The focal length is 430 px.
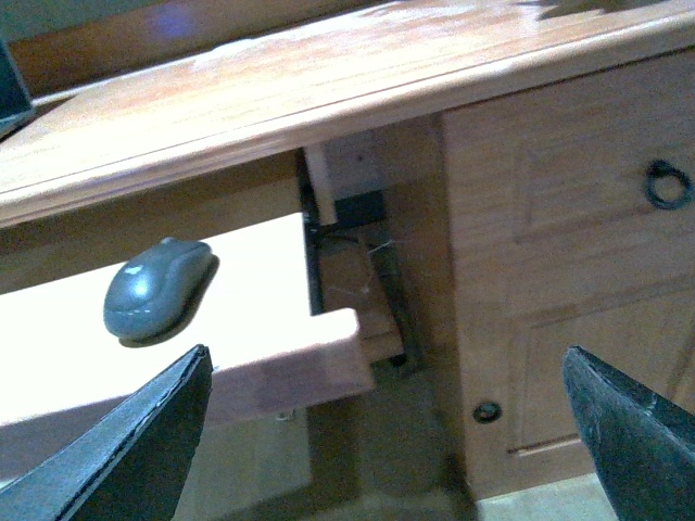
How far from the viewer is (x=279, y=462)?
3.181 ft

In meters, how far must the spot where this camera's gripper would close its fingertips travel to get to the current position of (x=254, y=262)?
0.24

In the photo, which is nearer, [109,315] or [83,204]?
[109,315]

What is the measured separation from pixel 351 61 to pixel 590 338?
45.2 centimetres

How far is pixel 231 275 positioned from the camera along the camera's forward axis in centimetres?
32.0

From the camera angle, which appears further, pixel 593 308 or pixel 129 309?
pixel 593 308

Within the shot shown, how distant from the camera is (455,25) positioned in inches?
18.66

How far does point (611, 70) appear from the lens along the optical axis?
0.34 meters

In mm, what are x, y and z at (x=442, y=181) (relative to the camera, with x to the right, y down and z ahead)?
(86, -77, 395)

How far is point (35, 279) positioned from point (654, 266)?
63.3 centimetres

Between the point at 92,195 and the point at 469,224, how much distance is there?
0.33 meters

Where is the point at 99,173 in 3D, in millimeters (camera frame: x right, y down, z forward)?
(-194, -72, 335)

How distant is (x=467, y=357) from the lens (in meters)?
0.55

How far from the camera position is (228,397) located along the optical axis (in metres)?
0.24

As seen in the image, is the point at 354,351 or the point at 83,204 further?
the point at 83,204

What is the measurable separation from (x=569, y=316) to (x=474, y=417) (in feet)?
0.70

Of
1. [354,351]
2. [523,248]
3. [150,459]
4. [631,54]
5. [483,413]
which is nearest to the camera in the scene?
[150,459]

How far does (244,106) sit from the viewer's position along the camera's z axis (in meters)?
0.39

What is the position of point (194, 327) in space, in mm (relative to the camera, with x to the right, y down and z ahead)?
(-98, 40, 277)

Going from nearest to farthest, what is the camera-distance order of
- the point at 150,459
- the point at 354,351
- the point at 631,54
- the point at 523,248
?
the point at 150,459
the point at 354,351
the point at 631,54
the point at 523,248

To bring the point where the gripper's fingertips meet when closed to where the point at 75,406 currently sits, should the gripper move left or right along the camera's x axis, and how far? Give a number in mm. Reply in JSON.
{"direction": "left", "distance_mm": 150}

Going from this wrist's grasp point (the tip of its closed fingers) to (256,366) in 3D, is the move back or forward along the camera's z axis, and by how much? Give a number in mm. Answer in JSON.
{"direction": "forward", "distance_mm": 124}

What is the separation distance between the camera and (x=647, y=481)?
7.7 cm

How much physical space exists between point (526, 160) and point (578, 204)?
85 mm

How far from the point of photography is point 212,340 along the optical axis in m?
0.26

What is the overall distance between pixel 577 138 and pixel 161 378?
0.40m

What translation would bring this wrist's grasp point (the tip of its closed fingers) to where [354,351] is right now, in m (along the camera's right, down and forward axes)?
(-0.004, 0.022, 0.126)
